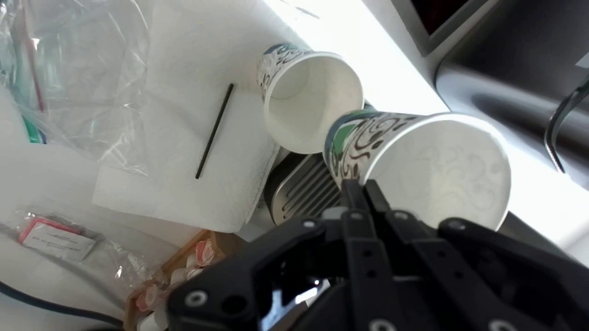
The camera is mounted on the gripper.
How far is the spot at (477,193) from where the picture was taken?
192 mm

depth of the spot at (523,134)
337 mm

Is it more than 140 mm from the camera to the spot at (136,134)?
yes

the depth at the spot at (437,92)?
451 mm

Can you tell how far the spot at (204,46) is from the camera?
336 mm

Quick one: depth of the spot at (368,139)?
179 mm

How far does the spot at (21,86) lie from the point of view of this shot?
247 mm

